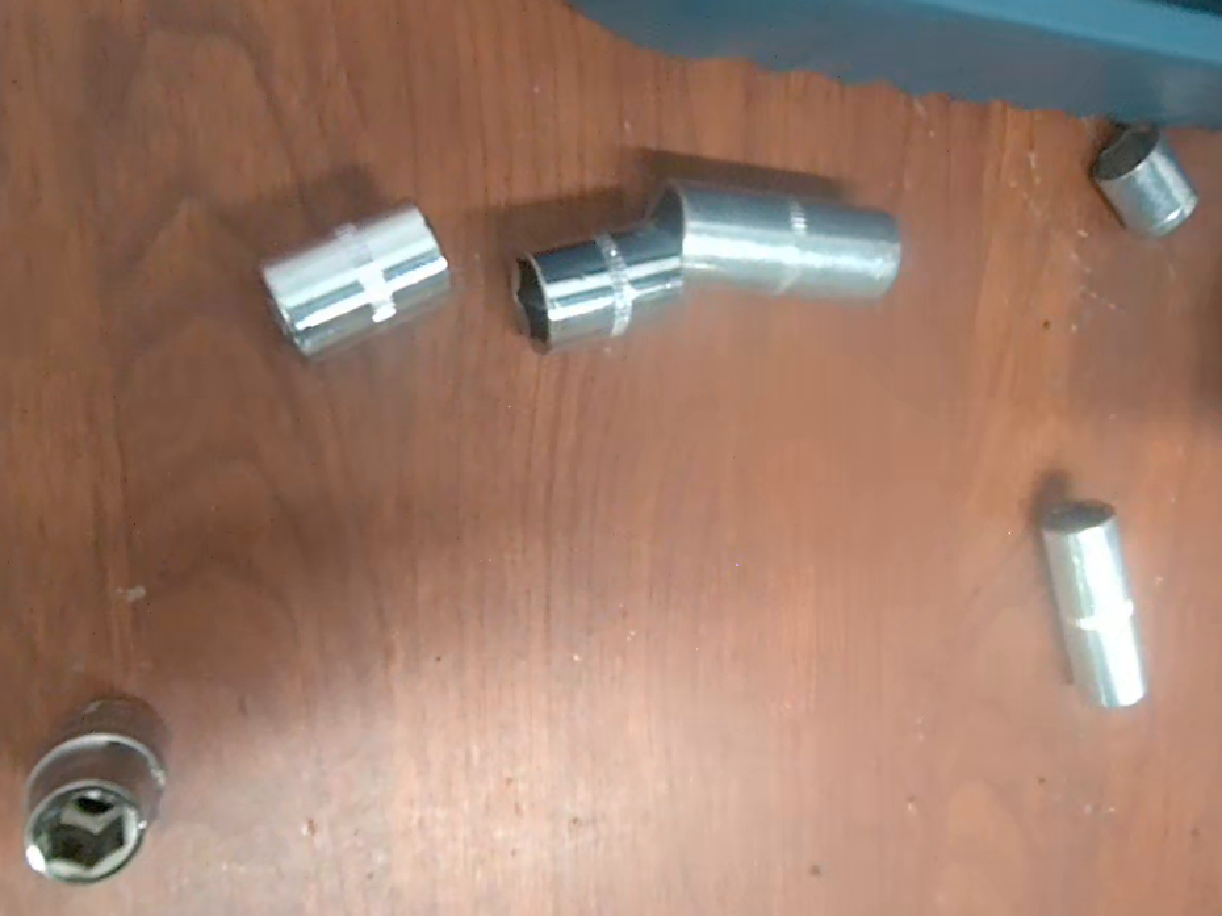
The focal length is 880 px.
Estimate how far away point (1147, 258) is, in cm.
22.6
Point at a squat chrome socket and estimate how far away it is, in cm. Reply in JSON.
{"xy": [1135, 171], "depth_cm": 20.5}
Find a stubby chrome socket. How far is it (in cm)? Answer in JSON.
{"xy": [101, 773], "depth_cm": 11.7}
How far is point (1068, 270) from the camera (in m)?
0.21
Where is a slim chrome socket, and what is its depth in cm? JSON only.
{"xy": [1083, 538], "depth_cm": 21.3}
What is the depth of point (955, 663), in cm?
21.6
